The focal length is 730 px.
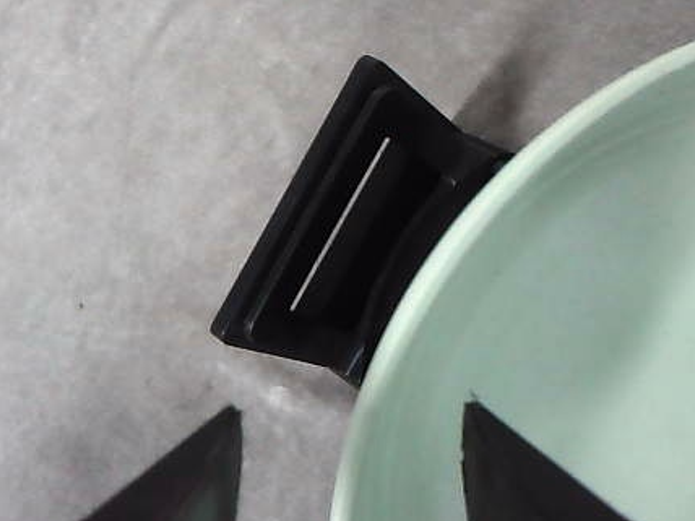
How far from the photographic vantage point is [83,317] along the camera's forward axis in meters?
0.41

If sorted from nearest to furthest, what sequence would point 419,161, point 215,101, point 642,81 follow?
1. point 642,81
2. point 419,161
3. point 215,101

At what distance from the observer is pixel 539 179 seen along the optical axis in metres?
0.12

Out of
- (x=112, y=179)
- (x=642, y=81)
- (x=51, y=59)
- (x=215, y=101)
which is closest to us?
(x=642, y=81)

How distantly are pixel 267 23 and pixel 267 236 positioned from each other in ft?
0.59

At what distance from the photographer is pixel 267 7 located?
15.30 inches

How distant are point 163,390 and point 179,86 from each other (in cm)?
16.8

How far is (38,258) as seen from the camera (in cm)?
44.1

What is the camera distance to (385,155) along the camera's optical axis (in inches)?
11.04

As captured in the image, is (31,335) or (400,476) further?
(31,335)

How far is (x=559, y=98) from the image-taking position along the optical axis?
11.72 inches

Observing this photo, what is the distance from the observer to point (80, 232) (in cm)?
42.7

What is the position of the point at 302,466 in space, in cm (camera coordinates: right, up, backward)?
(-2.0, -9.1, -32.3)

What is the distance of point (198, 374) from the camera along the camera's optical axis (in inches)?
14.27

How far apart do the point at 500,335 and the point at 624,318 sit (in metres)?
0.04

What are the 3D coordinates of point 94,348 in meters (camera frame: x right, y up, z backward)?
(-0.138, -0.048, -0.403)

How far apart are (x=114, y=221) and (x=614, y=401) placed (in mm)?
312

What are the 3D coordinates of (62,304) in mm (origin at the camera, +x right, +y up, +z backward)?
(-164, -25, -423)

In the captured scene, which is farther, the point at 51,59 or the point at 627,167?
the point at 51,59

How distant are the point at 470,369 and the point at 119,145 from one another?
32.7 cm

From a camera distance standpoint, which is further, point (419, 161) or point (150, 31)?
point (150, 31)

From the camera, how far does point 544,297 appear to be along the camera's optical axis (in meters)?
0.16

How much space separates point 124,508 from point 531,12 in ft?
0.93
